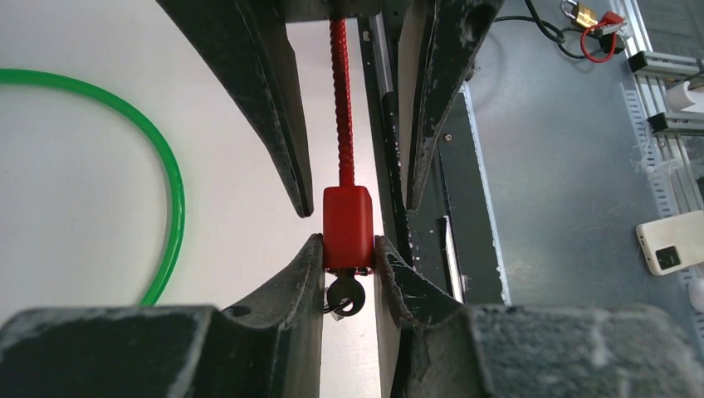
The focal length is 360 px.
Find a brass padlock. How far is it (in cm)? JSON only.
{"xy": [583, 16], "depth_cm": 61.0}
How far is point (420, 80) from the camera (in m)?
0.10
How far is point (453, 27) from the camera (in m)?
0.09
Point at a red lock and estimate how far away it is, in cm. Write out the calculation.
Position in the image: (348, 223)
Endpoints: (348, 186), (348, 268)
Apparent size = 268 − 186 = 82 px
True size ≈ 2.9 cm
Distance = focal length × true size ÷ apparent size = 360 × 2.9 ÷ 82 = 12.7 cm
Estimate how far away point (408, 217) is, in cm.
42.7
